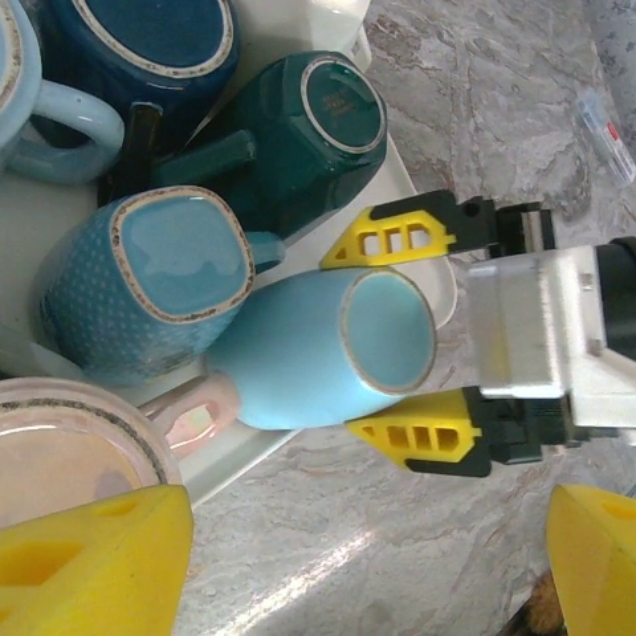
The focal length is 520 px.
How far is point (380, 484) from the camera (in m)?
0.353
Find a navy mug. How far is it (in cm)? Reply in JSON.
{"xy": [143, 47], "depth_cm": 21.3}
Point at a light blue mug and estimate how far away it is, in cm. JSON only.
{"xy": [309, 358], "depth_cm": 22.2}
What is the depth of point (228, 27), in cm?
23.9
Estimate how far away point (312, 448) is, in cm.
32.6
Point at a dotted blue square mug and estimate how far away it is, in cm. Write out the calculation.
Location: (163, 285)
Edge pixels: (106, 205), (184, 360)
Size in the image = √((184 − 106)² + (360 − 205)²) = 174 px
Real size ≈ 6.7 cm
Depth = focal length × real size / size in the image = 520 × 6.7 / 174 = 20.0 cm
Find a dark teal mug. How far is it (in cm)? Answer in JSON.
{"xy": [316, 133], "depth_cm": 22.6}
